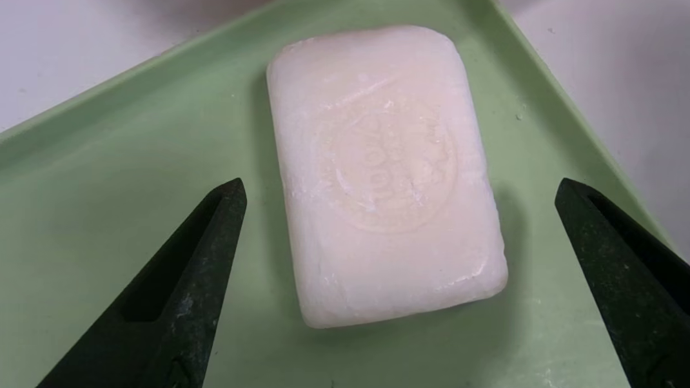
[request] Given the point at column 351, row 140 and the green tray at column 84, row 231, return the one closer to the camera.
A: the point at column 351, row 140 B: the green tray at column 84, row 231
[reply] A: the point at column 351, row 140
[request] What's the distance to the white soap bar at column 384, row 173 from the camera position?
A: 32 inches B: 9 inches C: 5 inches D: 17 inches
[reply] C: 5 inches
[request] Distance from the white soap bar at column 384, row 173 to the point at column 411, row 319 (inches)? No need to be exact.
[reply] 2 inches
[request] Of the two, the point at column 631, row 17 and the point at column 172, row 329, which one is farther back?
A: the point at column 172, row 329 B: the point at column 631, row 17
[reply] B: the point at column 631, row 17
